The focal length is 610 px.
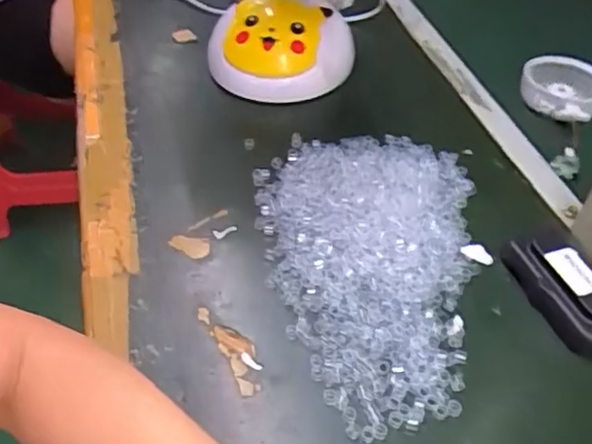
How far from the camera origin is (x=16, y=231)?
55.16 inches

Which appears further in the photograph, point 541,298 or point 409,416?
point 541,298

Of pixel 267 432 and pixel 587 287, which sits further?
pixel 587 287

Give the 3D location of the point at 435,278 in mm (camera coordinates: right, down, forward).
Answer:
(106, 43, 470)

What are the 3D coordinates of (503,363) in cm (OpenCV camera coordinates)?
(14.5, 10.0, 43.5)

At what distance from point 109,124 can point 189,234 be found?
17.7 centimetres

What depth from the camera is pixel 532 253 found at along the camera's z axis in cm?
48.4

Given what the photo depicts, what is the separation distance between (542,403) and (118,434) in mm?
275

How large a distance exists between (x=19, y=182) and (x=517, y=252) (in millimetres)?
1096

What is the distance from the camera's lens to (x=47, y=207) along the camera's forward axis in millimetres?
1321

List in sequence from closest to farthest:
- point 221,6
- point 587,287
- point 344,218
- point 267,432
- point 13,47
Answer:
point 267,432, point 587,287, point 344,218, point 221,6, point 13,47

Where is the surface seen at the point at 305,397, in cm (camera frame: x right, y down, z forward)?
(0.6, 11.8, 40.9)

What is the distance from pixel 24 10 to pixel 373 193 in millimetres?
783

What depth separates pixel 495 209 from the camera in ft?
1.748

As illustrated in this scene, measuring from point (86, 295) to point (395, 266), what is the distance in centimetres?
23.9

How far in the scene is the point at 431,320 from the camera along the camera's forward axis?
447mm

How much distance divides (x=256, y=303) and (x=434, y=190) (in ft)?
0.632

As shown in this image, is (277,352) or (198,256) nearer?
(277,352)

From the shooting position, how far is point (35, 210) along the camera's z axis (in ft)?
4.396

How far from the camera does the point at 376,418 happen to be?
39.6cm

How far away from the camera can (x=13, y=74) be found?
3.597 feet

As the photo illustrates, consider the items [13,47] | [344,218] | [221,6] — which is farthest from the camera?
[13,47]

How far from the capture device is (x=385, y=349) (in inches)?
16.89
